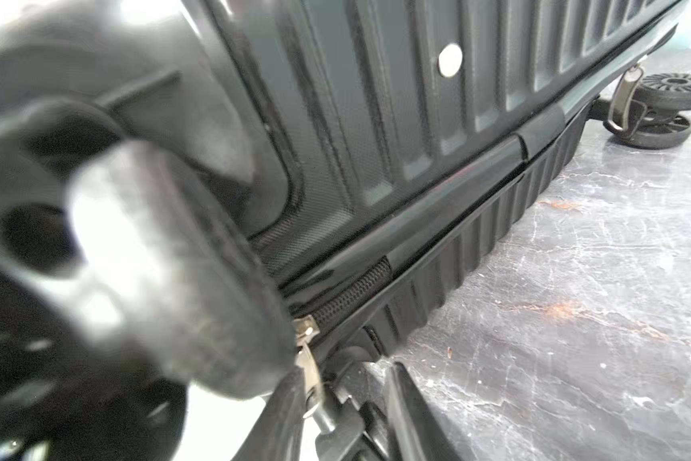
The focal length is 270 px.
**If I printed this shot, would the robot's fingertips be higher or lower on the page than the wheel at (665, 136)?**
Lower

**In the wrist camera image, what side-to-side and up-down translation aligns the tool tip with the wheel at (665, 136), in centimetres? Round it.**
29 cm to the right, then 5 cm up

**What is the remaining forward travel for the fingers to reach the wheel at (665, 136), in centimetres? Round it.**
Roughly 19 cm

